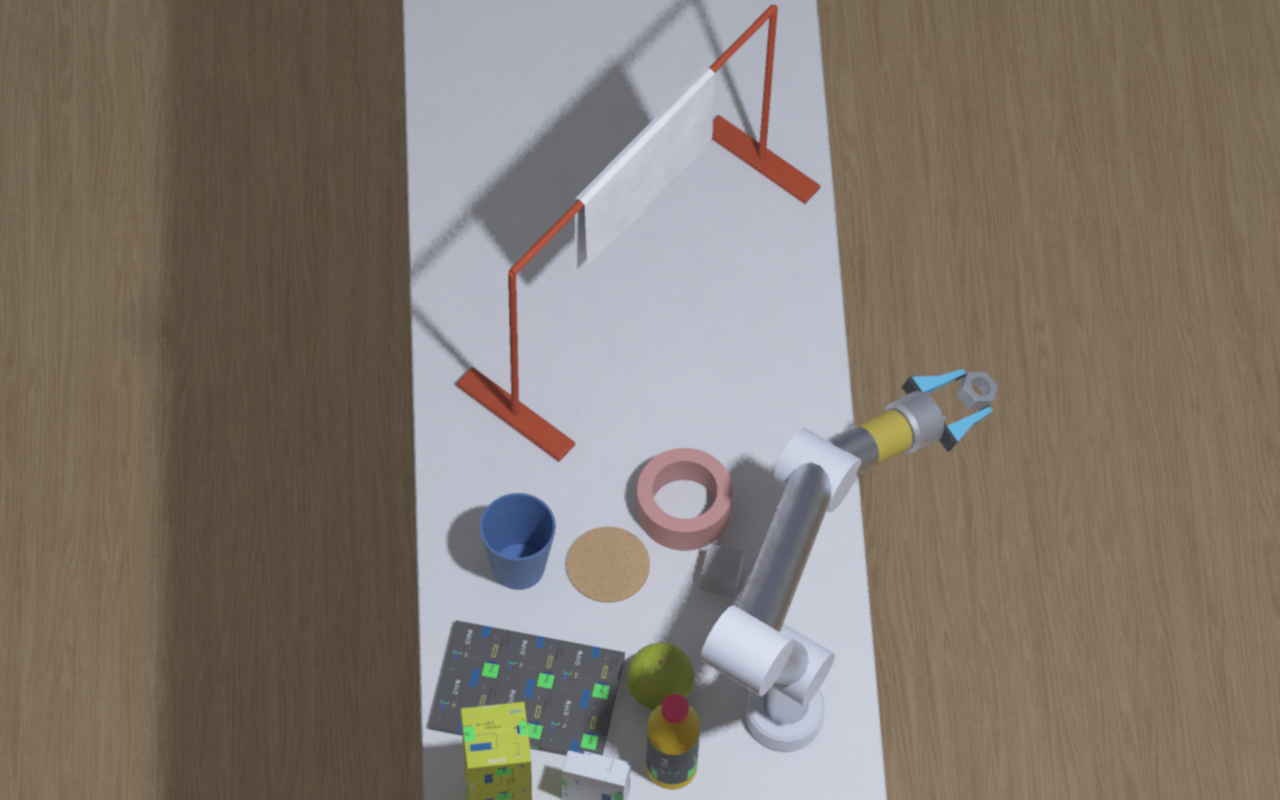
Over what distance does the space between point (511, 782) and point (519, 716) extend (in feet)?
0.250

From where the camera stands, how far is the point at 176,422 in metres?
5.731

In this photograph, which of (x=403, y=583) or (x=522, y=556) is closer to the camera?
(x=522, y=556)

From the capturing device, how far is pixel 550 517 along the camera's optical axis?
4.489 metres

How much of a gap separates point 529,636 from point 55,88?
184.3cm

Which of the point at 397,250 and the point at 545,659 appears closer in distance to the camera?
the point at 545,659

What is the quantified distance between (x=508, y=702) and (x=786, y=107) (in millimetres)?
884

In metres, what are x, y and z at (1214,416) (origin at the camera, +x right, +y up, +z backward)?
(0.844, -0.024, -5.763)

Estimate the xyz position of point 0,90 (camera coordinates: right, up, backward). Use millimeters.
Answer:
(-979, 474, -6008)

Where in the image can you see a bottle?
[673,743]

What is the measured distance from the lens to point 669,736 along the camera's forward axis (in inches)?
170.25

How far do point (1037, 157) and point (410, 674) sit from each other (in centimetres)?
127.6

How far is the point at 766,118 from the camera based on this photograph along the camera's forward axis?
15.581ft

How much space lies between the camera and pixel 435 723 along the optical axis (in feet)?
14.623

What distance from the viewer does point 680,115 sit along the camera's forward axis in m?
4.491

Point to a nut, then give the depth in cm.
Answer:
[972, 397], 447.9 cm

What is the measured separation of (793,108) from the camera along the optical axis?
16.017 feet

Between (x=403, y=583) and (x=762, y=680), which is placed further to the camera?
(x=403, y=583)

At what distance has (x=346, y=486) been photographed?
5.684 m
